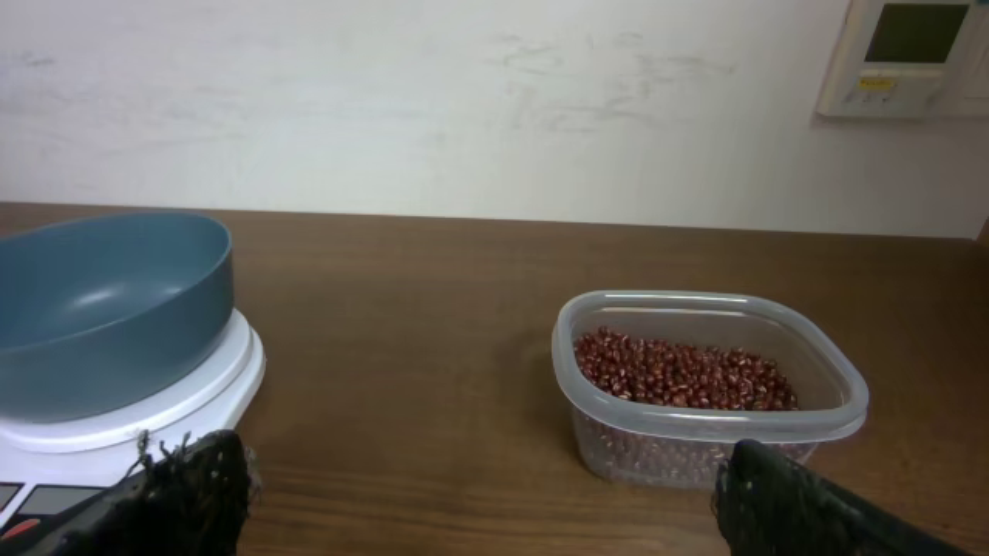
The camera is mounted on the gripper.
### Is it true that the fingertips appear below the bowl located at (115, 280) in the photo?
yes

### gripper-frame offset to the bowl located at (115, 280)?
left: 275 mm; down: 81 mm; forward: 255 mm

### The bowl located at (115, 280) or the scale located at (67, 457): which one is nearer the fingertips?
scale

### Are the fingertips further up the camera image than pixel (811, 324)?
no

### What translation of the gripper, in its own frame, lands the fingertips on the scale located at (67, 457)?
left: 231 mm; down: 131 mm; forward: 132 mm

